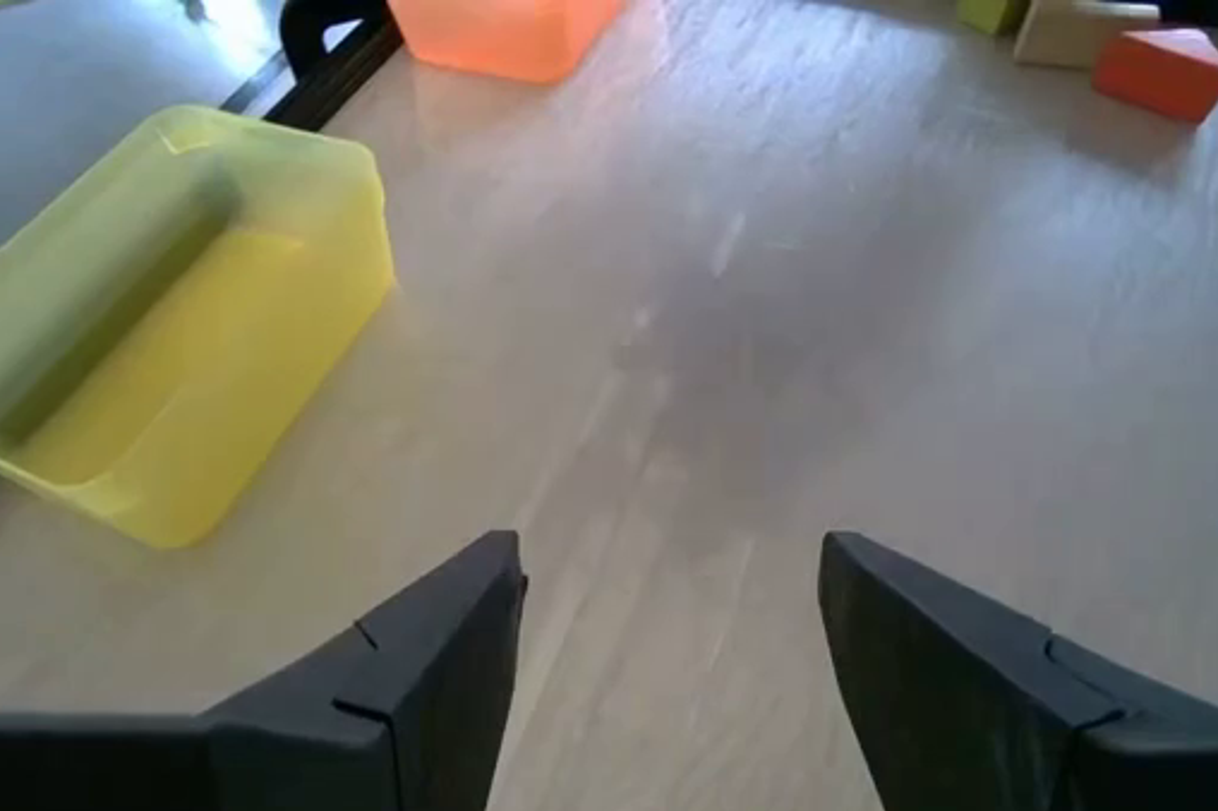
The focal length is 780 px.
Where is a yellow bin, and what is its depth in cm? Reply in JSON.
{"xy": [111, 368], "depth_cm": 36.2}
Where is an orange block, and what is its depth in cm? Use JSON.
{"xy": [1161, 68], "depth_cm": 38.9}
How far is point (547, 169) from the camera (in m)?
0.420
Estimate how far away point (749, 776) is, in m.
0.248
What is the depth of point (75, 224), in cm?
33.8
